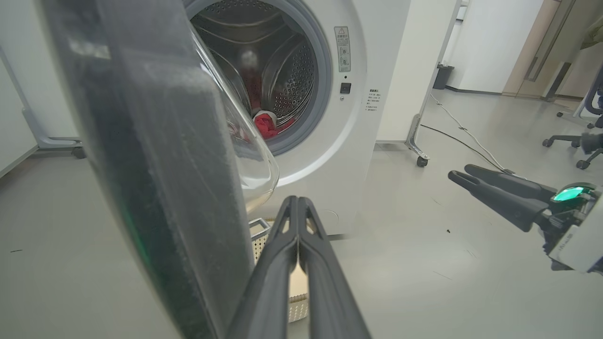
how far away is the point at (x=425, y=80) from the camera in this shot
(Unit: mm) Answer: 1034 mm
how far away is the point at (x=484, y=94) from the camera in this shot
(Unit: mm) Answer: 2802 mm
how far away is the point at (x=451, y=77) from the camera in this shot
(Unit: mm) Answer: 2820 mm
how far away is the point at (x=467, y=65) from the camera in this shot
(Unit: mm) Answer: 2701 mm
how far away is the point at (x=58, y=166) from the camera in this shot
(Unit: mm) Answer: 876 mm
